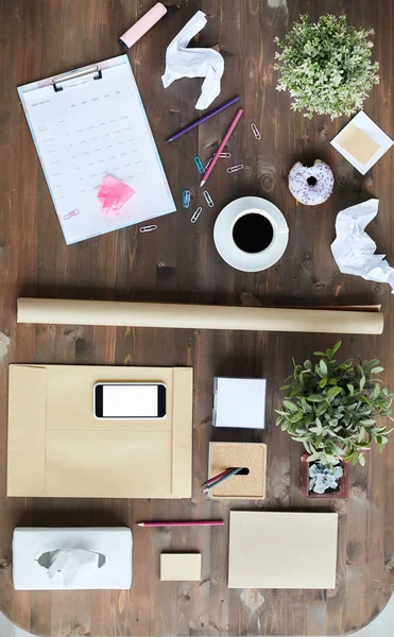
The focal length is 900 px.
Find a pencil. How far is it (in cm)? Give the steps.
Pixel: (184, 523)
Edges: (137, 523), (223, 522)
Size in pixels = sqrt((223 - 137)**2 + (523 - 522)**2) = 86 px
Real size ~ 16.0 cm
Depth = focal length * real size / size in pixels = 900 * 16.0 / 86 = 167.4 cm
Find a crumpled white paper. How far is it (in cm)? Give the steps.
Pixel: (194, 62)
Edges: (185, 24), (207, 107)
Size in pixels = sqrt((207 - 185)**2 + (107 - 24)**2) = 86 px
Real size ~ 15.9 cm
Depth = focal length * real size / size in pixels = 900 * 15.9 / 86 = 166.4 cm
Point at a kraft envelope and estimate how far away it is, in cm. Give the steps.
Pixel: (95, 442)
Edges: (10, 425), (190, 446)
Size in pixels = sqrt((190 - 10)**2 + (446 - 425)**2) = 181 px
Real size ~ 33.6 cm
Depth = focal length * real size / size in pixels = 900 * 33.6 / 181 = 167.1 cm
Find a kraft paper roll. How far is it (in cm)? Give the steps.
Pixel: (195, 317)
Edges: (17, 311), (380, 324)
Size in pixels = sqrt((380 - 17)**2 + (324 - 311)**2) = 363 px
Real size ~ 66.4 cm
Depth = focal length * real size / size in pixels = 900 * 66.4 / 363 = 164.6 cm
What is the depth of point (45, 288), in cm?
168.3
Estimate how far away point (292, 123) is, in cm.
169.9
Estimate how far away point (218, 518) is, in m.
1.686
